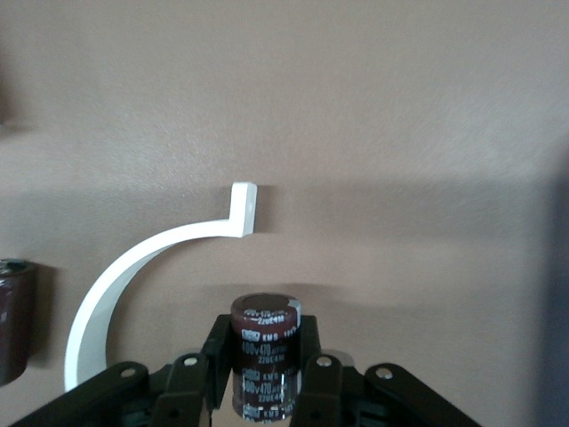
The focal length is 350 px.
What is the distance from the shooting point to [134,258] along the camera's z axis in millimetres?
159

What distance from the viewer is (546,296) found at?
0.575 feet

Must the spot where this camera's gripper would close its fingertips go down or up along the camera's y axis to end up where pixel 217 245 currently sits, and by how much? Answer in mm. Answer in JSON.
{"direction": "up", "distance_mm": 47}

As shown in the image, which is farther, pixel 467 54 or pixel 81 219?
pixel 81 219

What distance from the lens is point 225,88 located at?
17.5cm

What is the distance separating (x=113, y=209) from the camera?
7.27 inches

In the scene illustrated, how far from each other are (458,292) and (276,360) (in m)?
0.104

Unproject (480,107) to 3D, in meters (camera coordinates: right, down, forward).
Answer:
(0.095, -0.054, 0.168)

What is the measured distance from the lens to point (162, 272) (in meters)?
0.186

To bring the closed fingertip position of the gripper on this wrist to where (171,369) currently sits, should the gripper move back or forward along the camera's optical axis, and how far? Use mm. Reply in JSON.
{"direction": "back", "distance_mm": 41}

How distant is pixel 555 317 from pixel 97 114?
0.261 meters

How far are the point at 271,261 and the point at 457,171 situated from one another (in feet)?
0.344

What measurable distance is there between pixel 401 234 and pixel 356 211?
26mm

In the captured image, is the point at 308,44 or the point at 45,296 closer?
the point at 308,44

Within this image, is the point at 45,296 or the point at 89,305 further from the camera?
the point at 45,296

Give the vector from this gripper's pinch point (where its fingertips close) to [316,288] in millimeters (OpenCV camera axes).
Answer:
(25, -25, 18)

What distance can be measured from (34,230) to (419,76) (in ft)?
0.721

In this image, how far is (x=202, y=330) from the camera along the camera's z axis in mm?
188

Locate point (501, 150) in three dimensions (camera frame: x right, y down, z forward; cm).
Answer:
(10.6, -3.3, 17.0)

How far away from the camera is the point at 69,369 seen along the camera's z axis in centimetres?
17.0

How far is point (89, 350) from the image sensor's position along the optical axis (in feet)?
0.577

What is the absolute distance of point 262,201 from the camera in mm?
179

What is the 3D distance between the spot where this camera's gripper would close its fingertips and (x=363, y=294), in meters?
0.057

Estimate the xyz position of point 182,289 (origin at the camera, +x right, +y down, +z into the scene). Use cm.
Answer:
(-5.7, 3.9, 18.6)

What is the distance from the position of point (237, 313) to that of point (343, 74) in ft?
0.407
